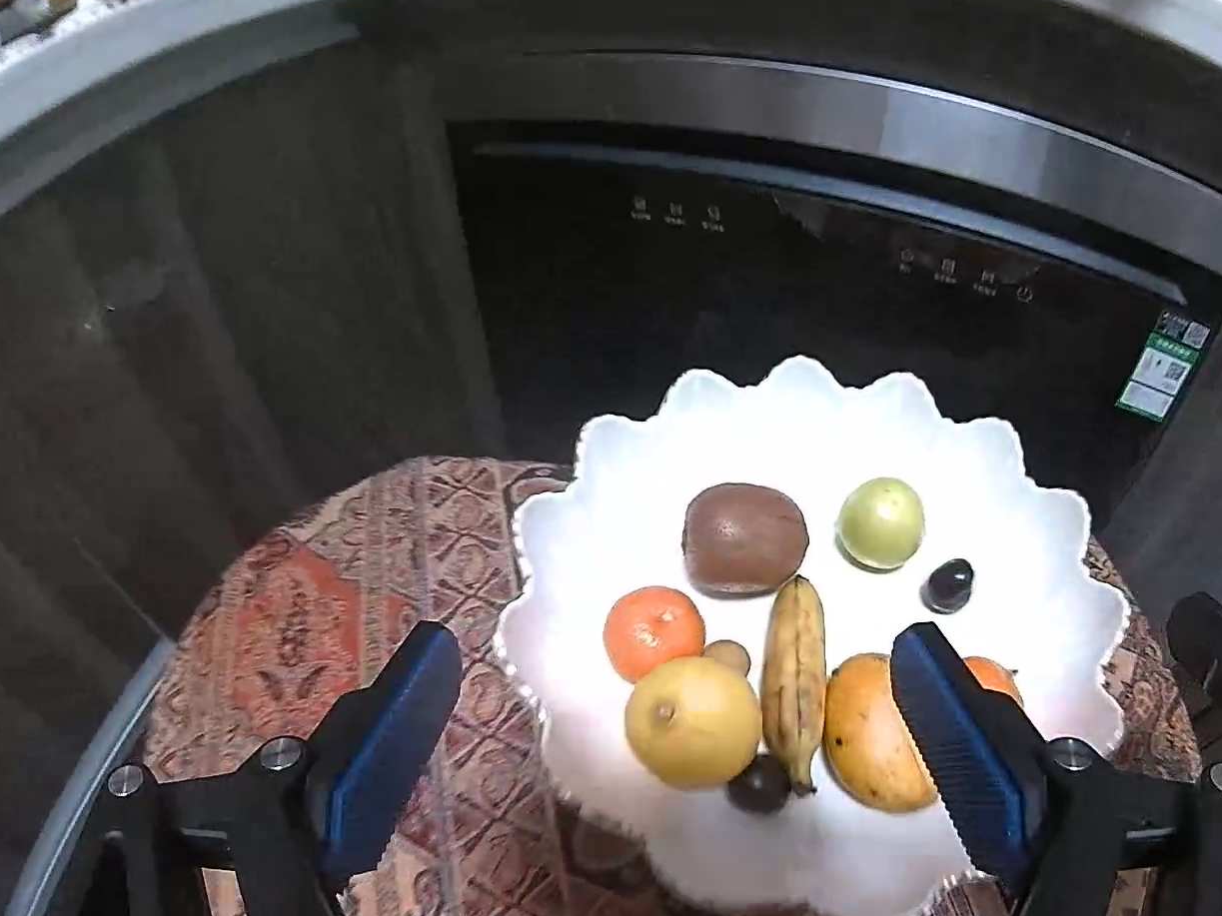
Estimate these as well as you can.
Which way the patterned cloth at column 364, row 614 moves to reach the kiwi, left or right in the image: right.
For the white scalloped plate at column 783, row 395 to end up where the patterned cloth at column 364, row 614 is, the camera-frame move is 0.24 metres to the left, 0.12 metres down and 0.03 metres back.
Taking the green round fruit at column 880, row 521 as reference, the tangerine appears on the left side in the photo.
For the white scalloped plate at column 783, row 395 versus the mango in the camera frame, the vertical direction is up.
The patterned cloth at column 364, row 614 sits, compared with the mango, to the left in the photo.
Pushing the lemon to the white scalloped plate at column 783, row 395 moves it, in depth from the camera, farther
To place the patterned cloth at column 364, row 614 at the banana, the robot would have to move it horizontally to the right in the image.
